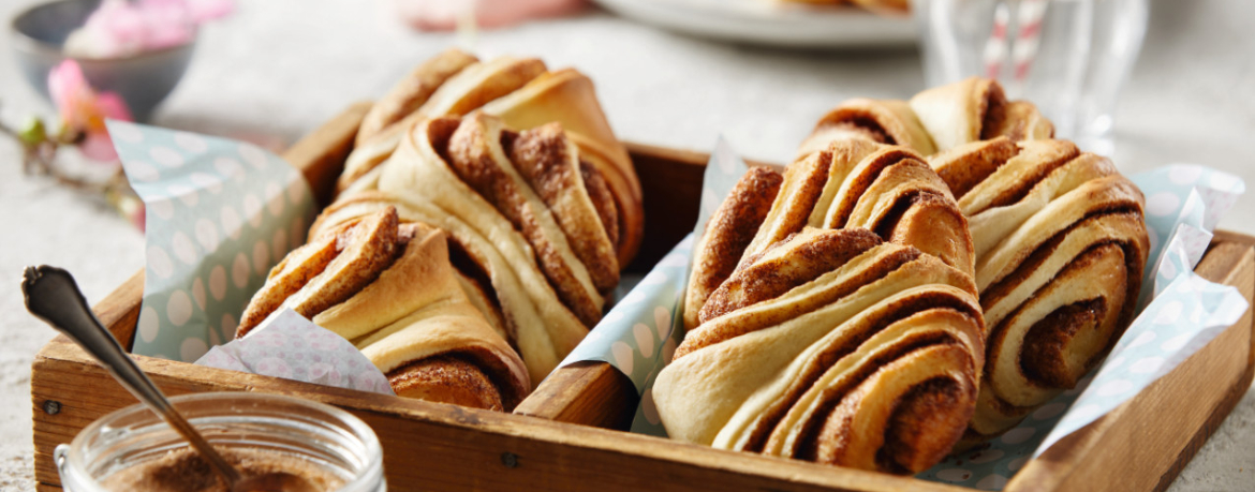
the spoon handle range from camera (centimetres) = 52
